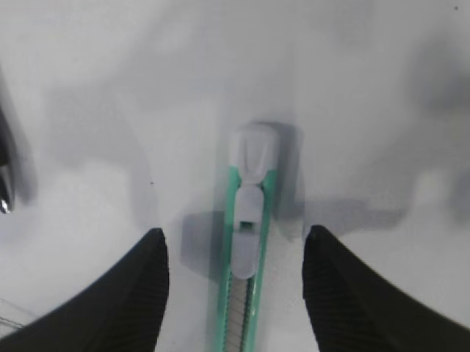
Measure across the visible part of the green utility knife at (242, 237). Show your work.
Physical size ≈ 1.4 cm
Edge pixels: (223, 236), (266, 240)
Size in pixels = √((266 − 223)² + (240 − 236)²) = 43 px
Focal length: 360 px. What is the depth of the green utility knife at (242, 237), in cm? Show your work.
Depth = focal length × physical size ÷ size in pixels = 360 × 1.4 ÷ 43 = 11.7 cm
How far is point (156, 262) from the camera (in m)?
0.103
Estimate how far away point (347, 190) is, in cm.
12.5
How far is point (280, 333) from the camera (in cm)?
14.1
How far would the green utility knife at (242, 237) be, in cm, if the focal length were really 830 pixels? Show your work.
Depth = focal length × physical size ÷ size in pixels = 830 × 1.4 ÷ 43 = 27.0 cm
